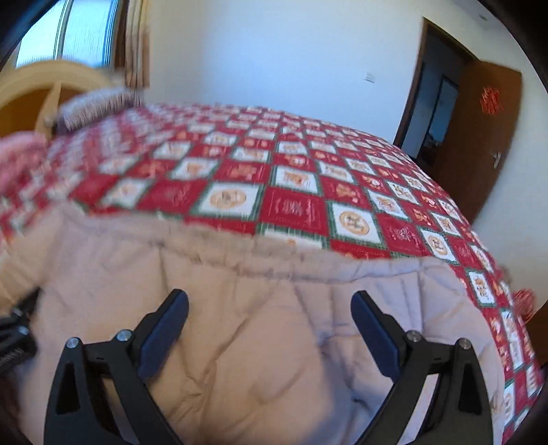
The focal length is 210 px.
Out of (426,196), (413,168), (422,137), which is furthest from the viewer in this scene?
(422,137)

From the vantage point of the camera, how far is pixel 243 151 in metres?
0.456

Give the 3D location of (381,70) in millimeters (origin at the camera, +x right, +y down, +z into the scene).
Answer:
(1082, -1551, 1302)

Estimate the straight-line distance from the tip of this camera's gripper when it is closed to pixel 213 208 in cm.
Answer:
18.6

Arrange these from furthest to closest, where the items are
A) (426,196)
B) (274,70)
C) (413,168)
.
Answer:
(274,70) → (413,168) → (426,196)

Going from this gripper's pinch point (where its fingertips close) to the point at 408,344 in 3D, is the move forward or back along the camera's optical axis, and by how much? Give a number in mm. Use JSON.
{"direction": "back", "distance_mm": 66}

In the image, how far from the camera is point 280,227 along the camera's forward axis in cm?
27.2

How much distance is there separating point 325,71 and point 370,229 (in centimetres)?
186.8

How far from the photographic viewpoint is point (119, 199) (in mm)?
271

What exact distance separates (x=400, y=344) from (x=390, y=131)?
2.330m

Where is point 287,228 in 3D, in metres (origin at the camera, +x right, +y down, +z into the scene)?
(0.027, -0.008, 0.274)

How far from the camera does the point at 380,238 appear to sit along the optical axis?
29.0 cm

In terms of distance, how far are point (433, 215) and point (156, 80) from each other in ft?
7.093

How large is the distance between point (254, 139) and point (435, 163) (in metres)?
2.612

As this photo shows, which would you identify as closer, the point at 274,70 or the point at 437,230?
the point at 437,230

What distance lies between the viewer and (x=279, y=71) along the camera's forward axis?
4.738 feet

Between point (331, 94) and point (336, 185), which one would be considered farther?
point (331, 94)

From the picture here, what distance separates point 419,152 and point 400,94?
203.9cm

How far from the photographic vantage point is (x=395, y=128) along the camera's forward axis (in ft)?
5.514

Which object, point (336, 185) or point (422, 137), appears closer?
point (336, 185)

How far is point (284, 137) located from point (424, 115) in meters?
3.661

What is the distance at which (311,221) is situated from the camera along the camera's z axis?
29.2 cm

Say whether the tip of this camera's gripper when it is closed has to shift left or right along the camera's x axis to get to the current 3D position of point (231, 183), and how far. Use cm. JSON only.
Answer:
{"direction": "left", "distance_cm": 6.1}

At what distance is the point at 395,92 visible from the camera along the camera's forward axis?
1.418 meters

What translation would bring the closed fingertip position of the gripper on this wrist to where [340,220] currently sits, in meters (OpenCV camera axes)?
(0.110, -0.058, 0.177)

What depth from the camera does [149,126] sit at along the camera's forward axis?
0.578m

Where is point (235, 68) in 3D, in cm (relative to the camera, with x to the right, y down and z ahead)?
(-28.6, -148.0, 142.4)
